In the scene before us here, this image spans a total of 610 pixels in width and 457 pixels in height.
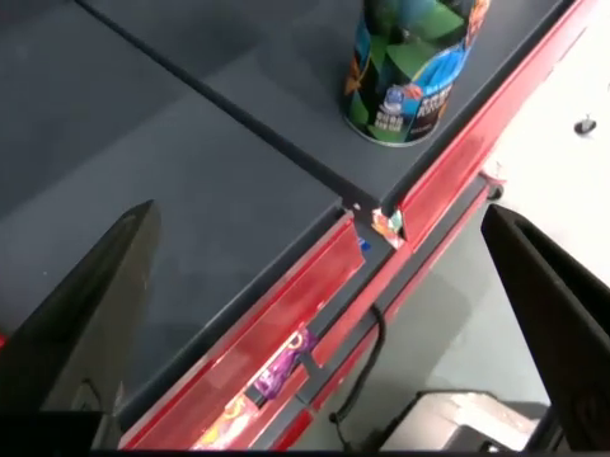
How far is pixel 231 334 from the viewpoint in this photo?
0.201 m

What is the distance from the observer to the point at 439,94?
0.250 meters

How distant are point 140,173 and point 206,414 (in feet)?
0.476

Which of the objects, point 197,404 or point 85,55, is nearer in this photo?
point 197,404

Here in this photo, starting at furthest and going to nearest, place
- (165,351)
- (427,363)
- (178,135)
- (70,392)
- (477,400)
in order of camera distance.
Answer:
(427,363) > (477,400) > (178,135) > (165,351) > (70,392)

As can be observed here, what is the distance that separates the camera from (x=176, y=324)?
20.5cm

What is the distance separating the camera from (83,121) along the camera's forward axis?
272 millimetres

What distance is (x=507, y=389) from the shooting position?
109.5 cm

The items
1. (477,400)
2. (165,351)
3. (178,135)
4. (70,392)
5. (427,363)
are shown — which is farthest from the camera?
(427,363)

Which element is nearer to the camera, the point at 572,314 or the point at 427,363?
the point at 572,314

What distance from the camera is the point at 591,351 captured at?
8.3cm

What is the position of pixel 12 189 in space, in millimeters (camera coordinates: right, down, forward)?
(-174, -23, 242)

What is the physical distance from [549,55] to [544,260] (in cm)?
33.6

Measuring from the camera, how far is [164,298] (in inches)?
8.36

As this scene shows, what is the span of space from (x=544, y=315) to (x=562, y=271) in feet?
0.039

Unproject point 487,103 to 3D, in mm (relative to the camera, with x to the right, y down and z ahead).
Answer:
(130, -89, 301)

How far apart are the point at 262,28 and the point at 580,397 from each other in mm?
324

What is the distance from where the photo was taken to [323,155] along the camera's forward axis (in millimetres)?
268

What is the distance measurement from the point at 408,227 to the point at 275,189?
91 millimetres

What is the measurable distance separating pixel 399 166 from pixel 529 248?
165 mm

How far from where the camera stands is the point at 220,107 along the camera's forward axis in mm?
298

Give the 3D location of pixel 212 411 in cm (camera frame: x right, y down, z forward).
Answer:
(-4.8, 9.6, 21.5)

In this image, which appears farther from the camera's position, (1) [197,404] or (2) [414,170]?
(2) [414,170]
